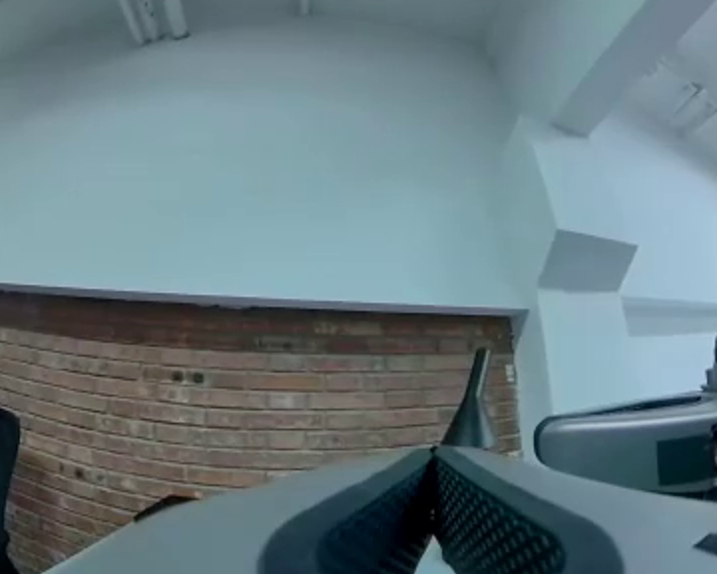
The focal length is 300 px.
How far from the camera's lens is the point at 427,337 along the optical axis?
976mm

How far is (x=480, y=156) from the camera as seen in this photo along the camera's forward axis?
3.670ft

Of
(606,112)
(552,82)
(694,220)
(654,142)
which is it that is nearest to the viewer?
(606,112)

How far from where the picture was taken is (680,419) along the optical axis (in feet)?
0.20

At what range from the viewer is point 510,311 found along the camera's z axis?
917 mm

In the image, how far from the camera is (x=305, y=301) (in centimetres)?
87.4

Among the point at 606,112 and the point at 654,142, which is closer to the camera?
the point at 606,112

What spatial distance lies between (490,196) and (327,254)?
656 millimetres

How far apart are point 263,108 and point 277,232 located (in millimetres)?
575

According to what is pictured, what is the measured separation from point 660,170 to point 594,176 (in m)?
1.26

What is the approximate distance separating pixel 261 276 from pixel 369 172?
0.51 meters

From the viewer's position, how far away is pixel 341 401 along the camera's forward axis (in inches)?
35.10

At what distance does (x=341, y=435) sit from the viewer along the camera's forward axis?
0.86m

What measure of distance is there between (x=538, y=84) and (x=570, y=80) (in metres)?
0.21

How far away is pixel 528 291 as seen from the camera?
890 mm

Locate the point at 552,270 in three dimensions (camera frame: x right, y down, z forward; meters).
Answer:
(0.618, -0.061, 0.829)

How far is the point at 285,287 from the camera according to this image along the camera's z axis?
0.87 m

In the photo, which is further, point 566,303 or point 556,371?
point 566,303

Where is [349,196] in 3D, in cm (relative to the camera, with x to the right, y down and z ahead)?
(-3.5, -29.9, 98.8)

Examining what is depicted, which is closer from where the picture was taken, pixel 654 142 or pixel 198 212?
pixel 198 212

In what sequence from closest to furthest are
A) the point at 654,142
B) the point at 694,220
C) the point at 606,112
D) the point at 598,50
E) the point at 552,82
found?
the point at 598,50, the point at 606,112, the point at 552,82, the point at 694,220, the point at 654,142

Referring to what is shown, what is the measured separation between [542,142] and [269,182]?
968 mm

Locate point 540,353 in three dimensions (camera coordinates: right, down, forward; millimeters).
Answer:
(568, 213, 812)
